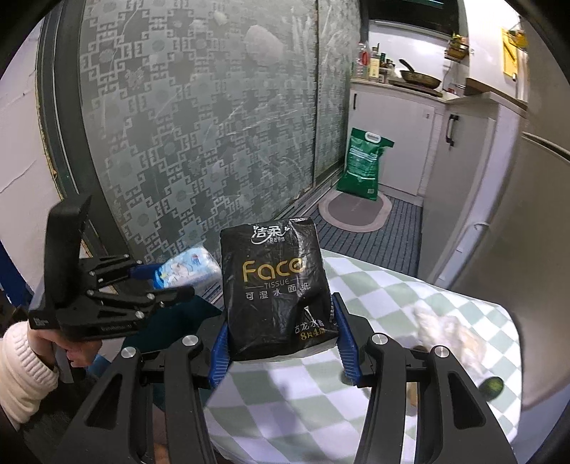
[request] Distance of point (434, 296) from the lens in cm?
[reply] 20.0 centimetres.
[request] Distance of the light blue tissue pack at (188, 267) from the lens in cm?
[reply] 21.1 centimetres.
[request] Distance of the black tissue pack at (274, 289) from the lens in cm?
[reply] 10.0 centimetres.
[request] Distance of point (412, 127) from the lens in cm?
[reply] 99.2 centimetres.
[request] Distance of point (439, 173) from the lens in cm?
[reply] 80.4 centimetres.
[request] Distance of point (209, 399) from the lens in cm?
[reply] 12.9 centimetres.
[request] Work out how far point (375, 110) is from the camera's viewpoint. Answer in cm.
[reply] 105.8 centimetres.
